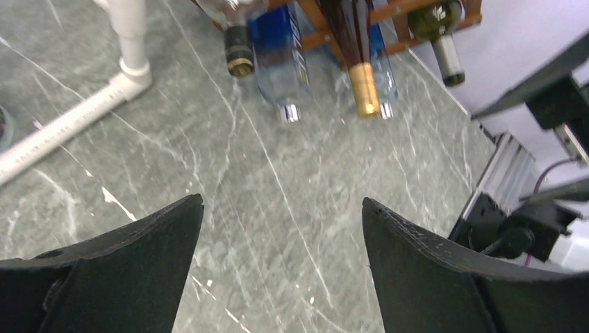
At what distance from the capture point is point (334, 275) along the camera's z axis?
1.437 ft

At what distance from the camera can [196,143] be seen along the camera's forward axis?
0.42 meters

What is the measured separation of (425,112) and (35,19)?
0.65m

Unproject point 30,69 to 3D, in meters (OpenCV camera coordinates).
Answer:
(-0.332, -0.125, 0.374)

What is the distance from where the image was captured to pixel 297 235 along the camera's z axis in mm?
435

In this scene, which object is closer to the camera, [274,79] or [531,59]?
[274,79]

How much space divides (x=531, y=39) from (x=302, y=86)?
1.514ft

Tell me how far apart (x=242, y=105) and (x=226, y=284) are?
26.0 cm

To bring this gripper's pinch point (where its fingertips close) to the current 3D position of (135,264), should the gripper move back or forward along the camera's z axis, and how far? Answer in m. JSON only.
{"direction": "back", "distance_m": 0.062}

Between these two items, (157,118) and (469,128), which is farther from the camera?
(469,128)

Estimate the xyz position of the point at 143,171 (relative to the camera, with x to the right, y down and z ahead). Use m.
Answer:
(-0.195, 0.003, 0.387)

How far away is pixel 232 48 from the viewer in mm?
304

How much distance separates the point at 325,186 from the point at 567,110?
29.8 cm

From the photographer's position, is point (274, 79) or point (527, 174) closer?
point (274, 79)

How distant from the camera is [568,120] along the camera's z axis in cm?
30.0

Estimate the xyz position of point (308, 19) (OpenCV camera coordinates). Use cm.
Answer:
(2.2, -22.2, 44.6)

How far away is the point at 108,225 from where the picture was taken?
35.6 cm

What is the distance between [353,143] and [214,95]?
241 mm

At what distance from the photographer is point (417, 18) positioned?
44.4 cm

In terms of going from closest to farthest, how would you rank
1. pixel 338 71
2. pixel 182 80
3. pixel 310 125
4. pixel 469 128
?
pixel 182 80 → pixel 310 125 → pixel 338 71 → pixel 469 128

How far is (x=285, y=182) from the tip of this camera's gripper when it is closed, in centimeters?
30.3

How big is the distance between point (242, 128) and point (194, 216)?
0.33 m

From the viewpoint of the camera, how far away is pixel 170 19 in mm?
462

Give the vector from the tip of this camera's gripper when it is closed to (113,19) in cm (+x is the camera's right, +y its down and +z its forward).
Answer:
(-17.1, -16.4, 14.2)

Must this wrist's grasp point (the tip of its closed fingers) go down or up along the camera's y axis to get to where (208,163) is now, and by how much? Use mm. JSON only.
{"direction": "up", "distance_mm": 24}

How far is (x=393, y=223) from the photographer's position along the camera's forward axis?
0.352ft

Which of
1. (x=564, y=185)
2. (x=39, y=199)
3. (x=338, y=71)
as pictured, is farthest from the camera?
(x=338, y=71)
